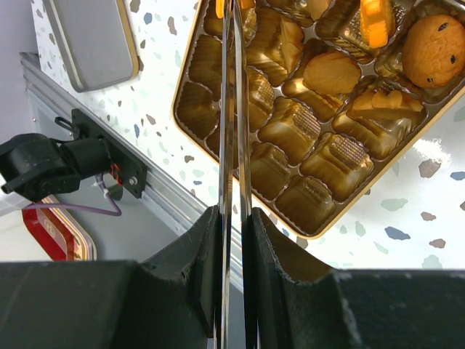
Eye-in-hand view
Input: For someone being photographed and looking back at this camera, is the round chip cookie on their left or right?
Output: left
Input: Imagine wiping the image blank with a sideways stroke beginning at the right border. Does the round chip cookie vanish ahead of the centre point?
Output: yes
